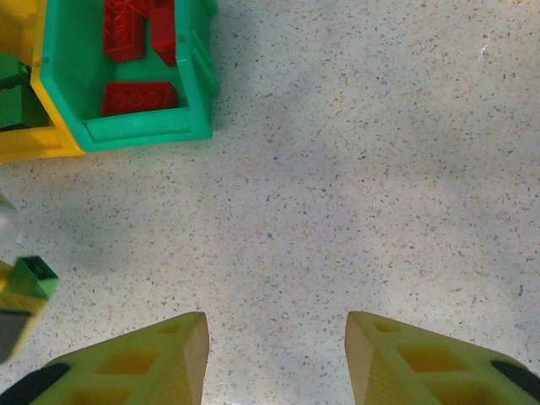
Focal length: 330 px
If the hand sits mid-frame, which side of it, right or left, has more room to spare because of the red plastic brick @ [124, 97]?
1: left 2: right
2: right
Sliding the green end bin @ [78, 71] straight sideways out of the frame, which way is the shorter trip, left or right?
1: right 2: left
2: left
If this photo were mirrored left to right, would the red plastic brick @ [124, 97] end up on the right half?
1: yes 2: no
1: yes
